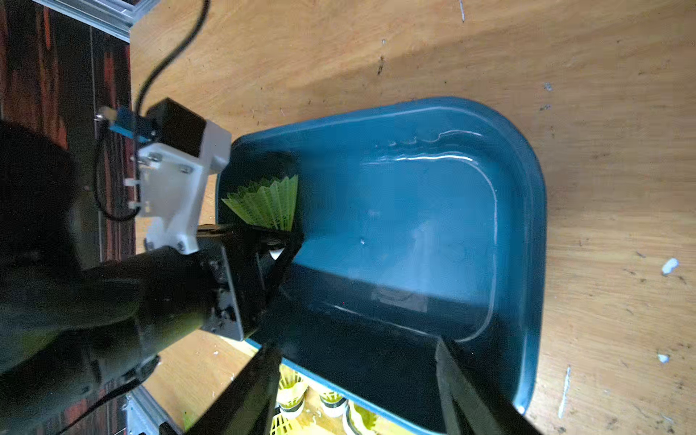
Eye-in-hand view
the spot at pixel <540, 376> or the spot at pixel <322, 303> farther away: spot at pixel <322, 303>
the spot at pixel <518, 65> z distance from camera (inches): 6.0
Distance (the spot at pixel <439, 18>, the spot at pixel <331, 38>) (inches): 3.9
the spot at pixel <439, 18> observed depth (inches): 6.9
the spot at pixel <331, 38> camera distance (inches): 8.9
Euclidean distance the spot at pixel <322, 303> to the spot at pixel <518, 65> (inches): 9.1
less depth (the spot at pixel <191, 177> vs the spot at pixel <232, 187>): spot at pixel <191, 177>
